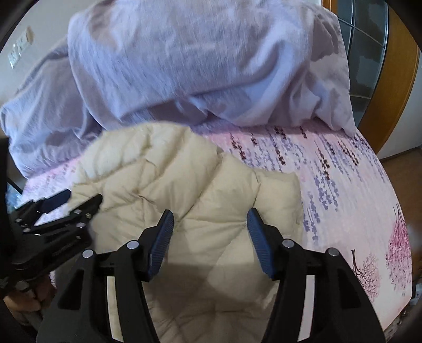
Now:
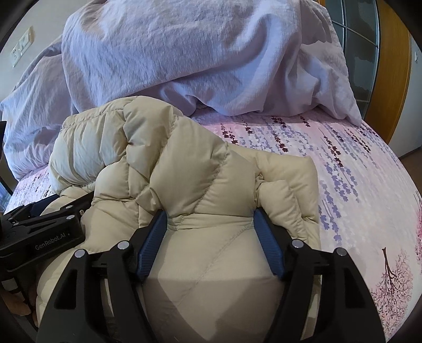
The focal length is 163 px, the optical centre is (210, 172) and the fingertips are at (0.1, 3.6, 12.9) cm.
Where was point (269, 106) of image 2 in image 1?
[273, 117]
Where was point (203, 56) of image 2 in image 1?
[219, 77]
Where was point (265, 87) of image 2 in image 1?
[272, 106]
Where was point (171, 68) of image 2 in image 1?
[189, 87]
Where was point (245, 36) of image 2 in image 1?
[258, 59]
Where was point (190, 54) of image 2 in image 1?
[207, 75]
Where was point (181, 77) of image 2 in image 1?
[197, 94]
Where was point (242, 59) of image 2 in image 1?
[254, 79]
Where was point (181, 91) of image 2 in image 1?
[196, 104]
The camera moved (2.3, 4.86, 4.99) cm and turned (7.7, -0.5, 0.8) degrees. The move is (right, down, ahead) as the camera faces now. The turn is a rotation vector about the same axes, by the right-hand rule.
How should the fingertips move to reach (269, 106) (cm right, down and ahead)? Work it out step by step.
In image 1: (273, 117)
Lens distortion: too large to triangulate
Depth ≈ 25.1 cm
Right of the camera ≈ 10.2 cm
Down from the camera ≈ -11.4 cm
Offset = (right, down, depth) - fingertips = (10.2, -11.4, 25.1) - (0.1, 3.6, 12.9) = (10.1, -15.0, 12.2) cm
If I closed now, would that point be between the fingertips? no
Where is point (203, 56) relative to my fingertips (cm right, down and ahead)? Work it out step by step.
In image 1: (219, 77)
Lens distortion: too large to triangulate
Depth ≈ 18.6 cm
Right of the camera ≈ -1.0 cm
Down from the camera ≈ -16.2 cm
Offset = (right, down, depth) - fingertips = (-1.0, -16.2, 18.6) - (0.1, 3.6, 12.9) = (-1.1, -19.8, 5.7) cm
If I closed now, would that point be between the fingertips? no
